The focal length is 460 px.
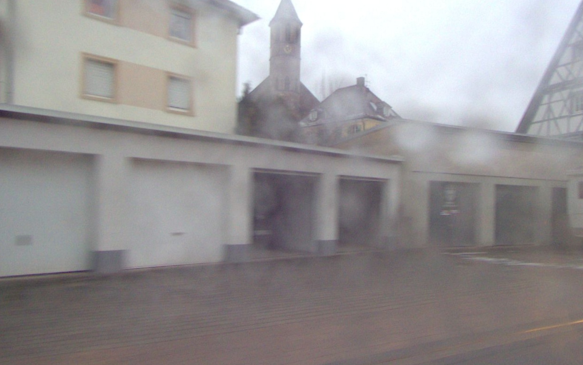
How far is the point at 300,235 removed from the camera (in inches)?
518

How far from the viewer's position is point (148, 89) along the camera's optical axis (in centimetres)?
1827

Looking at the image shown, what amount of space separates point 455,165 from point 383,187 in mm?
3223

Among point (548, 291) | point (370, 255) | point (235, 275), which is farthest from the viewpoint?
point (370, 255)

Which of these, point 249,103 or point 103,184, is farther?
point 249,103

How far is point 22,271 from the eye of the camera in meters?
7.79

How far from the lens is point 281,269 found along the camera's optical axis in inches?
354

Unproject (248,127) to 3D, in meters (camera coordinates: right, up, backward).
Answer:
(-1.85, 2.29, -19.89)

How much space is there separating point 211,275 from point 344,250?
5.38m

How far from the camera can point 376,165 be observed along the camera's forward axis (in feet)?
45.4

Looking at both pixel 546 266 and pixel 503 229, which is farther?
pixel 503 229

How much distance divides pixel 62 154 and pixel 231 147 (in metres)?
3.50

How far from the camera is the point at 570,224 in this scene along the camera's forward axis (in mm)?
17250

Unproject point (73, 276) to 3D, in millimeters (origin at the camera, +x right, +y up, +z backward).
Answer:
(-3870, -1597, -8105)

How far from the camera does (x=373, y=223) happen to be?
14960 millimetres

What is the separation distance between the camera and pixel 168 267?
929cm

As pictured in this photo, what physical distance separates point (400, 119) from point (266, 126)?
6666 millimetres

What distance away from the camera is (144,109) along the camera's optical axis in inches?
716

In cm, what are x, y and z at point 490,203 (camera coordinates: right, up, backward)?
(708, -71, -1656)

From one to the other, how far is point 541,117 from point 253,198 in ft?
63.9

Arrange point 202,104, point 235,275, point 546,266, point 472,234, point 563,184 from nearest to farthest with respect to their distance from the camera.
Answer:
point 235,275, point 546,266, point 472,234, point 563,184, point 202,104

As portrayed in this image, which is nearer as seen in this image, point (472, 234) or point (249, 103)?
point (472, 234)

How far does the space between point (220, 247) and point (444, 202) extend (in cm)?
896
